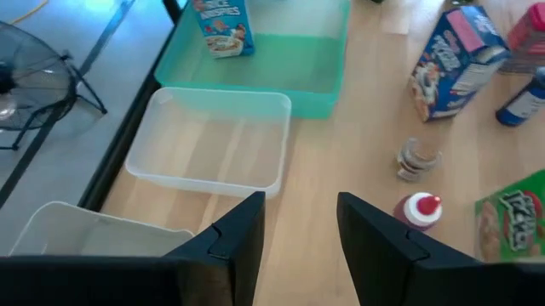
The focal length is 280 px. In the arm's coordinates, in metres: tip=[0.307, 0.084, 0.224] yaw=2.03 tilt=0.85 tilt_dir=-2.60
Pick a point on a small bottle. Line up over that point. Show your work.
Small bottle: pixel (419, 208)
Where the gripper would land: (304, 269)
Gap right in the image ≈ 0.101 m
Gap up in the image ≈ 0.036 m
Image right, in the arm's axes = (cos(yaw), sin(yaw)) = (cos(2.03), sin(2.03)) = (-0.443, 0.896)
Image up, in the arm's axes = (-sin(yaw), cos(yaw)) = (-0.896, -0.443)
Move = gap right × image right + gap up × image up = 0.101 × (-0.443, 0.896) + 0.036 × (-0.896, -0.443) = (-0.077, 0.075) m
Target = tip + move = (0.307, 0.084) + (-0.077, 0.075) = (0.230, 0.159) m
Length of the move = √((-0.077)² + 0.075²) = 0.107 m
Lined up already (within 0.02 m)? 0.107 ≥ 0.02, so no
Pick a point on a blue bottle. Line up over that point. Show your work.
Blue bottle: pixel (526, 102)
Where the gripper would land: (304, 269)
Gap right in the image ≈ 0.273 m
Gap up in the image ≈ 0.174 m
Image right, in the arm's axes = (cos(yaw), sin(yaw)) = (cos(2.03), sin(2.03)) = (-0.443, 0.896)
Image up, in the arm's axes = (-sin(yaw), cos(yaw)) = (-0.896, -0.443)
Move = gap right × image right + gap up × image up = 0.273 × (-0.443, 0.896) + 0.174 × (-0.896, -0.443) = (-0.277, 0.168) m
Target = tip + move = (0.307, 0.084) + (-0.277, 0.168) = (0.030, 0.252) m
Length of the move = √((-0.277)² + 0.168²) = 0.324 m
Lined up already (within 0.02 m)? 0.324 ≥ 0.02, so no
